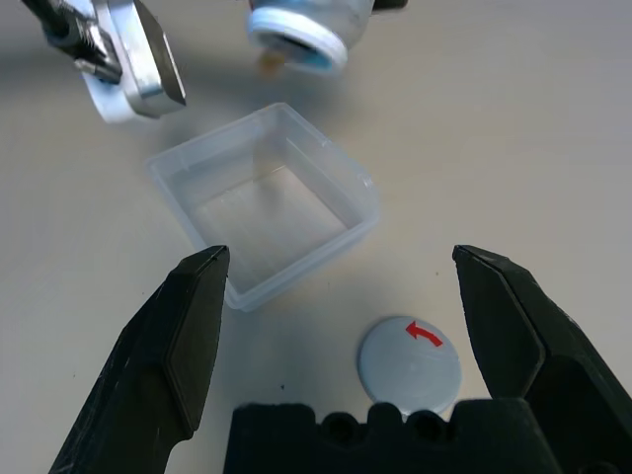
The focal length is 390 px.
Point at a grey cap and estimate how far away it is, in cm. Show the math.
Position in the image: (408, 364)
Edges: (356, 365), (460, 365)
Size in the image = 460 - 356 = 104 px
True size ~ 5.5 cm
Depth = focal length * true size / size in the image = 390 * 5.5 / 104 = 20.6 cm
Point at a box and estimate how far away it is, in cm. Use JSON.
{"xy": [267, 202], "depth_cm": 28.6}
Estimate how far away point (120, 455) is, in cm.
6.4
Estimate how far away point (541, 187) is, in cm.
28.9
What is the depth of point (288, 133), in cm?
29.2
